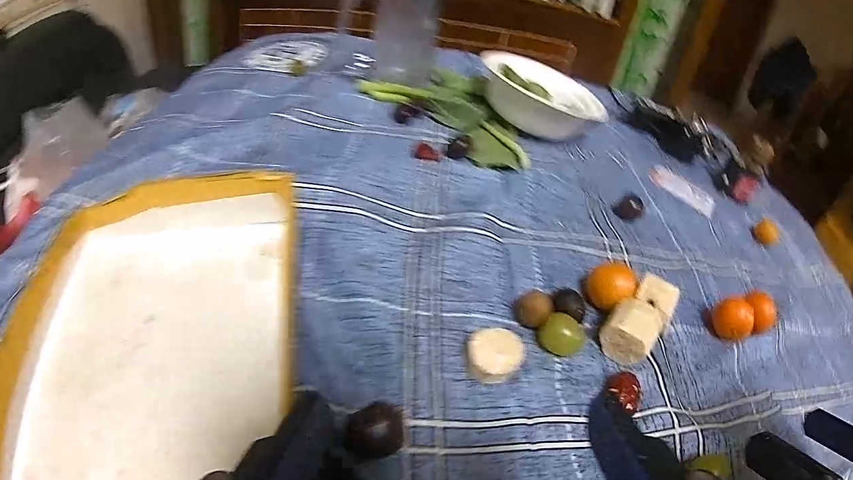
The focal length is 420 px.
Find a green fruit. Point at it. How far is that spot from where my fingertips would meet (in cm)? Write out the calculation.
Where the fingertips would meet: pixel (458, 393), depth ≈ 13.1 cm
Green fruit: pixel (560, 335), depth ≈ 23.2 cm
Ahead = object depth − fingertip depth = 23.2 − 13.1 = 10.1 cm
Right of the fingertips ≈ 5.8 cm
Down from the fingertips ≈ -0.6 cm
Distance = √(ahead² + right² + down²) = √(10.1² + 5.8² + (-0.6)²) = 11.7 cm
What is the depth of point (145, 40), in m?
1.008
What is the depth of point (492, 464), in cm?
18.7
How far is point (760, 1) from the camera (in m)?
2.833
